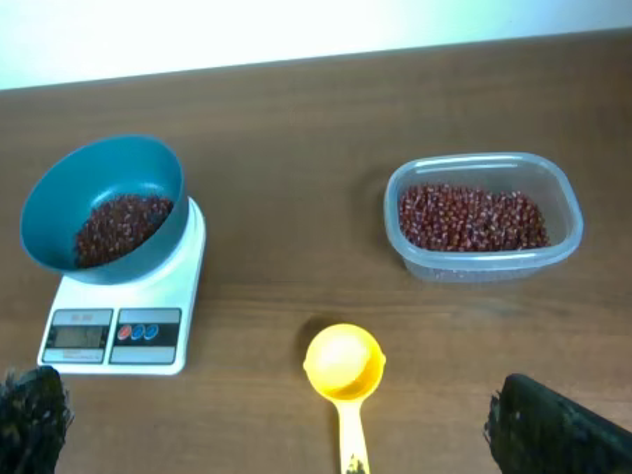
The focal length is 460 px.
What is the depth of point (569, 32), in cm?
62.8
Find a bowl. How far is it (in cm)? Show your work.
Position in the image: (125, 165)
Edge pixels: (21, 226), (187, 197)
Size in pixels = √((187 − 21)² + (226 − 197)²) = 169 px
Real size ≈ 17.0 cm
Depth = focal length × real size ÷ size in pixels = 460 × 17.0 ÷ 169 = 46.3 cm
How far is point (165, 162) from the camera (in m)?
0.482
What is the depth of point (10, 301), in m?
0.516
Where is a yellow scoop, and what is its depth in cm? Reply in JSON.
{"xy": [346, 357], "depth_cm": 39.0}
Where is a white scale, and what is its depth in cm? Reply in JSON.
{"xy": [118, 326], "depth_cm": 45.3}
